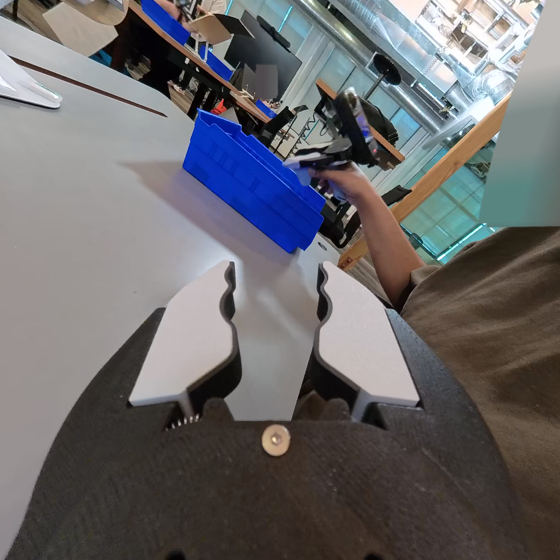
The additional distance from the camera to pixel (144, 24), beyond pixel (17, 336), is 1.651 metres.
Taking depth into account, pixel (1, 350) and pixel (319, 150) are 0.530 metres apart.
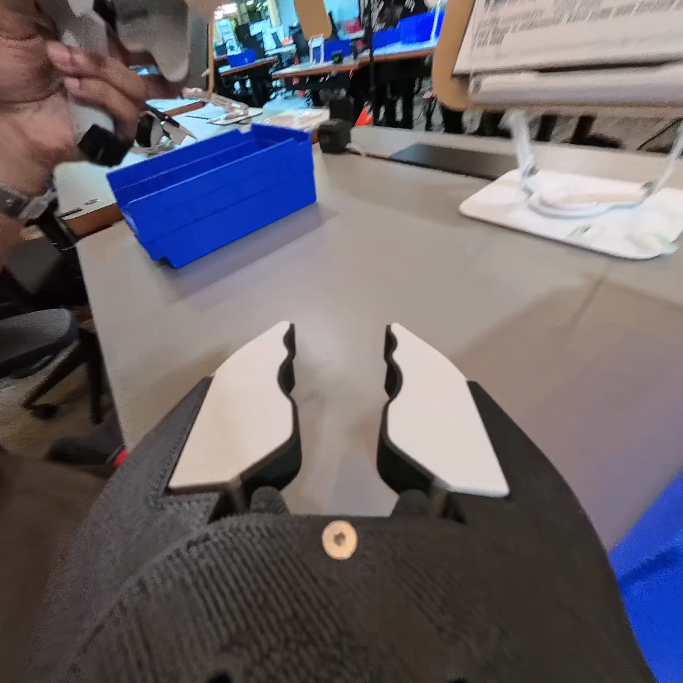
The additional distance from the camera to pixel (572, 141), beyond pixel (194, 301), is 1.186 metres.
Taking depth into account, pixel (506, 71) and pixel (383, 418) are 0.374 metres apart.
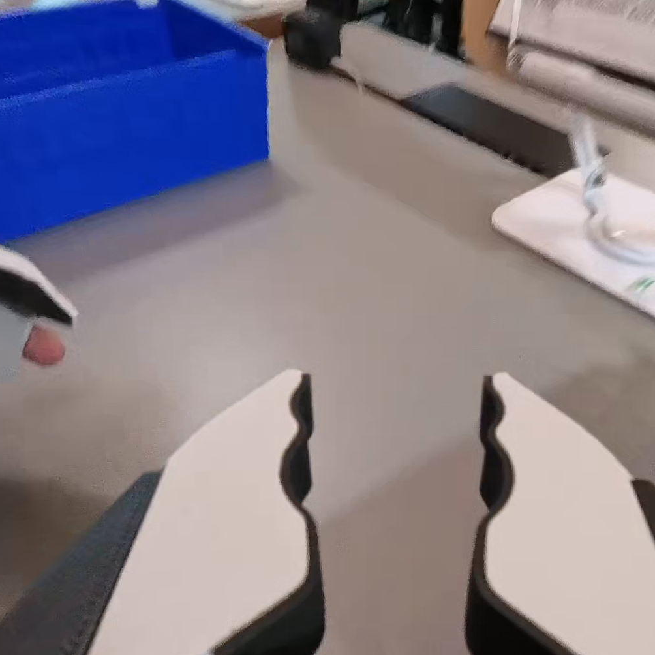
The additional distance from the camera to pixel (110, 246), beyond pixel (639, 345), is 0.123 metres.
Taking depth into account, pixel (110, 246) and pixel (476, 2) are 0.343 metres apart.
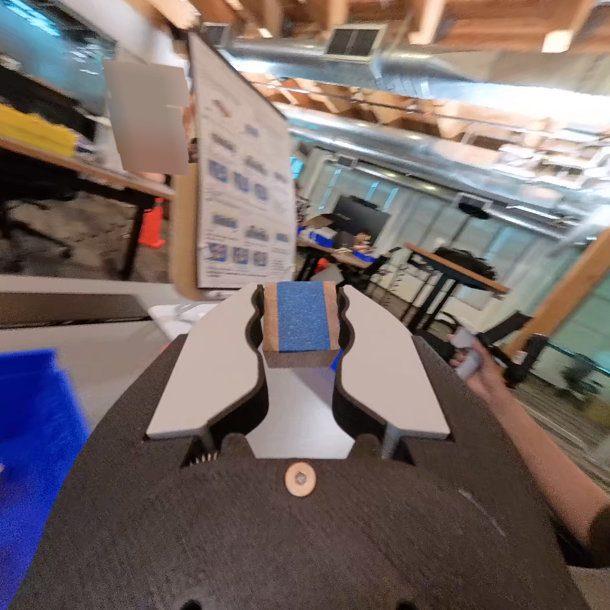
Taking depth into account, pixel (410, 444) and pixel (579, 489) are 0.676 metres apart.
